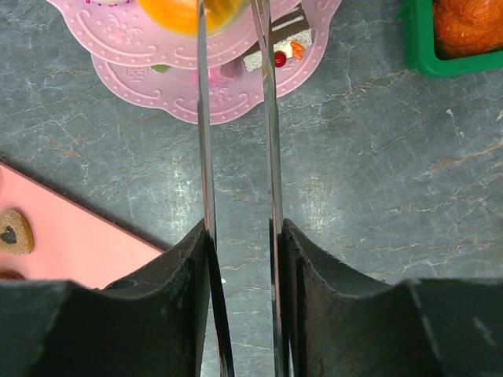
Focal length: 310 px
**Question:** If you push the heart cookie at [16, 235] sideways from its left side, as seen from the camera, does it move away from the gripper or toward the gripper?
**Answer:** toward the gripper

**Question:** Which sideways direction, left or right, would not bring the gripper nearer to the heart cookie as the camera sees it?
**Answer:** right

